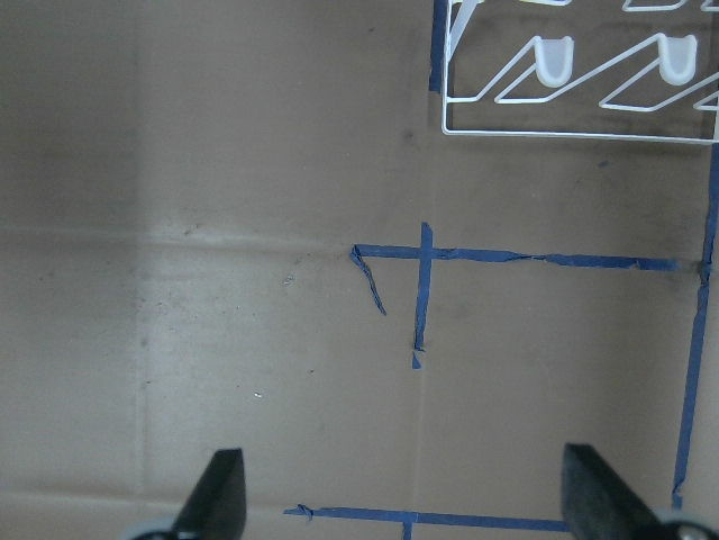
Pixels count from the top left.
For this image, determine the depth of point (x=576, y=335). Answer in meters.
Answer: Somewhere near 0.452 m.
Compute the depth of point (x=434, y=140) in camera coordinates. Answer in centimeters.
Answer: Estimated at 43.8 cm.
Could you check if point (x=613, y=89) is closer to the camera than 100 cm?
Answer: Yes.
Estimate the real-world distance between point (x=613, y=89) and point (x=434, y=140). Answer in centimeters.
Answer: approx 15.2 cm
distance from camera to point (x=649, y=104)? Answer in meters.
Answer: It's about 0.428 m away.
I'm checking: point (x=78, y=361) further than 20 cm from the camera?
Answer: Yes.
